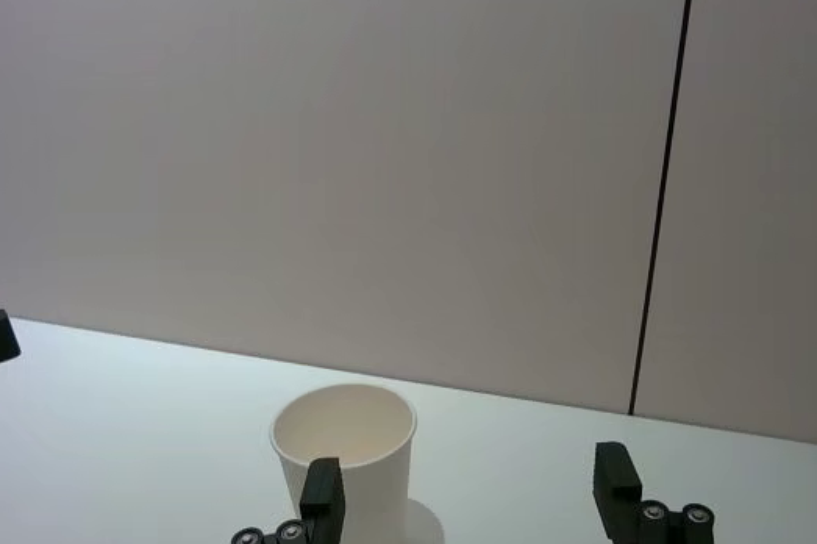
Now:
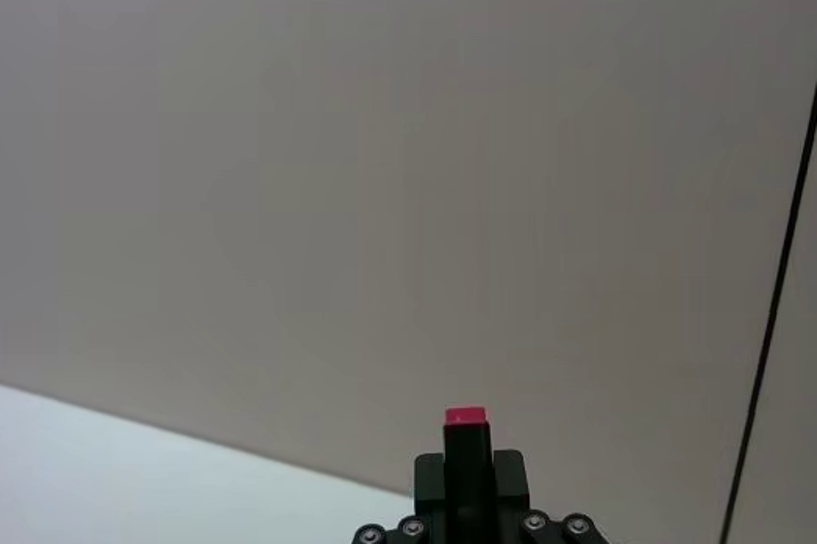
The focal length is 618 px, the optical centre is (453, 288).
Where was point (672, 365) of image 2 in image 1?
[591, 251]
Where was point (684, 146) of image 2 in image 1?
[593, 88]
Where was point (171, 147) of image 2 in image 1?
[196, 102]
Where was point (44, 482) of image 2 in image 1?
[88, 387]
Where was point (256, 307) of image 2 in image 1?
[267, 232]
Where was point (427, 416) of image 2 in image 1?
[409, 311]
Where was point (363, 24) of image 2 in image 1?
[358, 2]
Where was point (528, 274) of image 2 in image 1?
[485, 189]
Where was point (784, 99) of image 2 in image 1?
[656, 53]
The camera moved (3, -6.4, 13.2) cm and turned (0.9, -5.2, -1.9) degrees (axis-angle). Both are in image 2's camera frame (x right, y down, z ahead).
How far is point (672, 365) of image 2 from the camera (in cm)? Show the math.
Same point in image 1: (591, 251)
Lens distortion: small
Corrected for the turn = (591, 251) rotated by (-0.9, 5.2, 1.9) degrees = (652, 266)
Disparity in y = 266 − 365 = -99 px
Pixels from centre = 266 − 288 = -22 px
Depth = (focal length × move down − pixels from centre × move ahead) ÷ disparity = (618 × (-6.4) − (-22) × 13.2) ÷ (-99) = (-3955.2 − (-290.4)) ÷ (-99) = -3664.8 ÷ (-99) = 37.0 cm
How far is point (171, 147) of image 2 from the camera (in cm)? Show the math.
Same point in image 1: (196, 102)
Lens distortion: small
Corrected for the turn = (196, 102) rotated by (-0.9, 5.2, 1.9) degrees = (266, 111)
Disparity in x = 266 − 171 = 95 px
Pixels from centre = 266 − 453 = -187 px
Depth = (focal length × move right − pixels from centre × move ahead) ÷ disparity = (618 × 3 − (-187) × 13.2) ÷ 95 = (1854 − (-2468.4)) ÷ 95 = 4322.4 ÷ 95 = 45.5 cm
